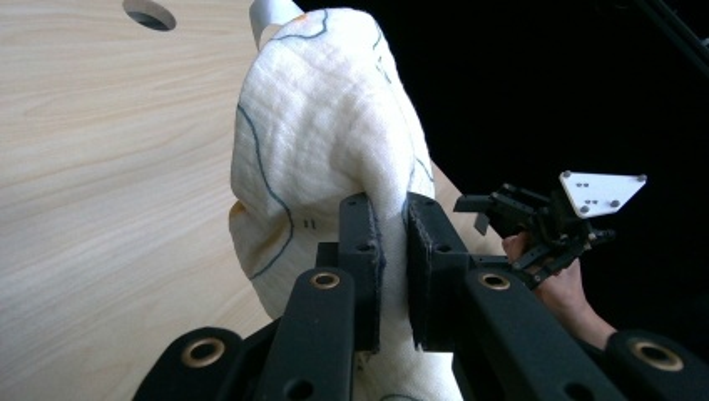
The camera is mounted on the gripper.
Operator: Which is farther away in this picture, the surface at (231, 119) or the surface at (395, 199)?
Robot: the surface at (231, 119)
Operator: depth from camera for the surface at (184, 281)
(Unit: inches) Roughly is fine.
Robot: 10 inches
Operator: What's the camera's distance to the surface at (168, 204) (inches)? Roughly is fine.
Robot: 11 inches
